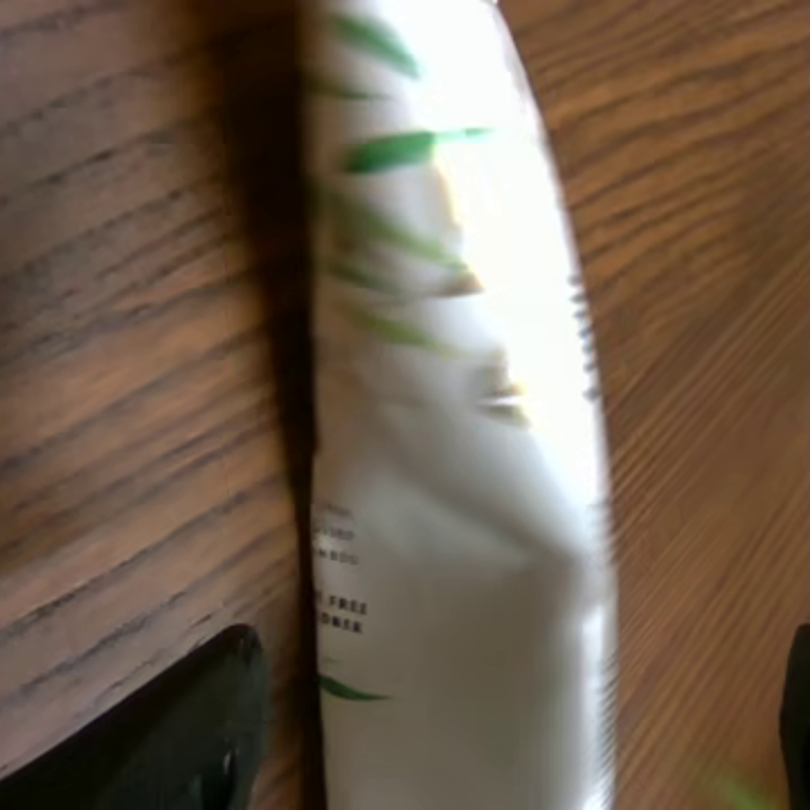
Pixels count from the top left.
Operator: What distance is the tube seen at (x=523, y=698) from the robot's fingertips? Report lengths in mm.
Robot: 35 mm
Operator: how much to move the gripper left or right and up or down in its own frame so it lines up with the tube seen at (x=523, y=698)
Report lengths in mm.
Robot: 2 mm to the right / 29 mm down
